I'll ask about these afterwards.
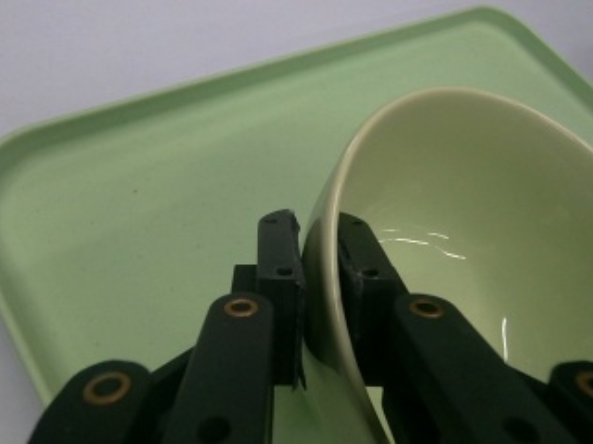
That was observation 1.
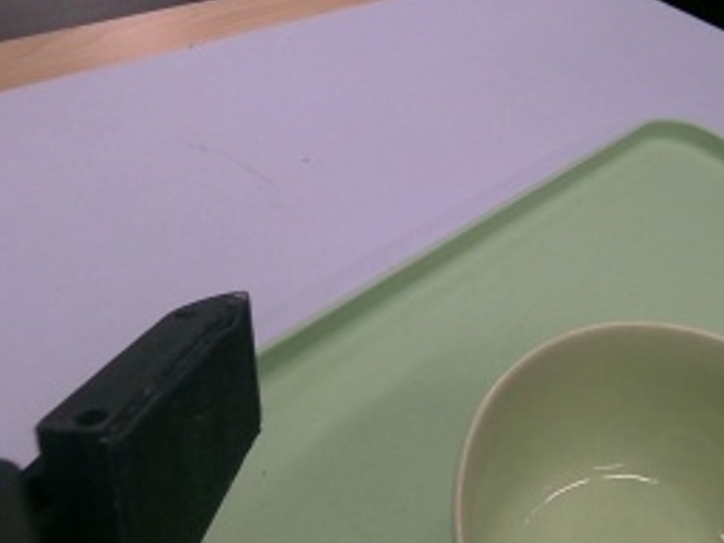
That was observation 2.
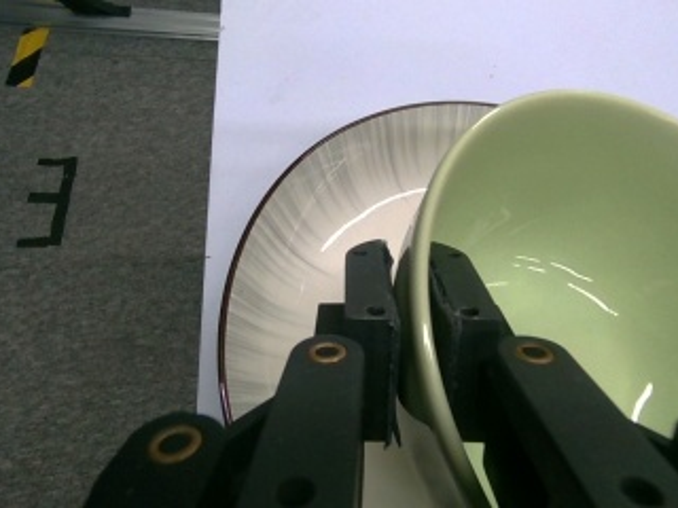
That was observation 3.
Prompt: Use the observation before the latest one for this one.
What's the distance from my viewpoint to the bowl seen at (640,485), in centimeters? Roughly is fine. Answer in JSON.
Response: {"answer_cm": 20}

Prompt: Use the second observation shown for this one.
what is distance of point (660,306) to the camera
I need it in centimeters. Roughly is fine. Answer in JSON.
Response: {"answer_cm": 26}

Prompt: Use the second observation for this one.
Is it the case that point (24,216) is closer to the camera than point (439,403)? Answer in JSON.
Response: {"answer": false}

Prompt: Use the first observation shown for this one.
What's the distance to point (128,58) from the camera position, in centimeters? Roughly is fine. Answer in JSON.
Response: {"answer_cm": 19}

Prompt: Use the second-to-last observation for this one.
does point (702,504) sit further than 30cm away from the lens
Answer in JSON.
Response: {"answer": false}

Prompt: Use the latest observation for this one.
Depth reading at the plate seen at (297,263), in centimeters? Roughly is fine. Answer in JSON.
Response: {"answer_cm": 15}

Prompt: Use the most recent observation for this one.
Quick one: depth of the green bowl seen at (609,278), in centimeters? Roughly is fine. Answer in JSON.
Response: {"answer_cm": 16}

